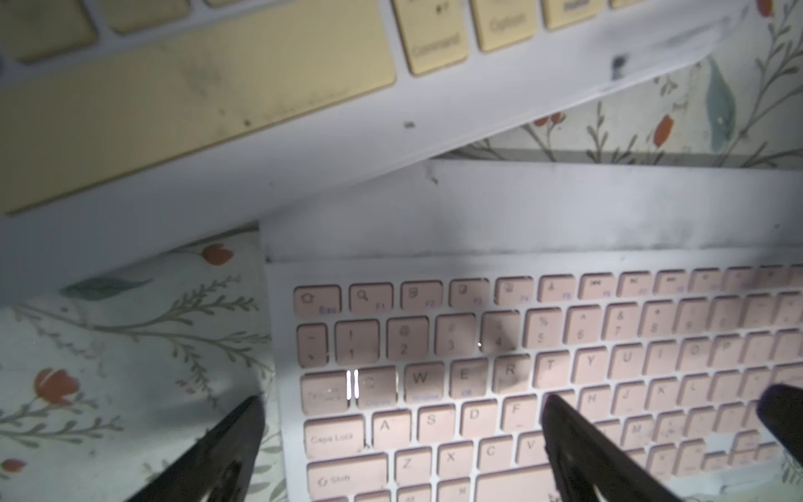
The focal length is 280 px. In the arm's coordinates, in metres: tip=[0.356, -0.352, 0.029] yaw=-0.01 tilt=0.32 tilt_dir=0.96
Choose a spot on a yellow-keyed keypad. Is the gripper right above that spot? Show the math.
Yellow-keyed keypad: pixel (430, 19)
Where the gripper would land: (397, 392)
Error right in the image ≈ 0.003 m
Error up in the image ≈ 0.102 m
Image right, in the arm's axes = (cos(yaw), sin(yaw)) = (cos(-0.01), sin(-0.01)) = (1.000, -0.010)
Image up, in the arm's axes = (-sin(yaw), cos(yaw)) = (0.010, 1.000)
Move = error right * image right + error up * image up = 0.003 * (1.000, -0.010) + 0.102 * (0.010, 1.000) = (0.004, 0.102) m
New position = tip + move = (0.356, -0.352) + (0.004, 0.102) = (0.360, -0.250) m
Distance to move = sqrt(0.004^2 + 0.102^2) = 0.102 m
Lined up (within 0.02 m)? 0.102 >= 0.02, so no
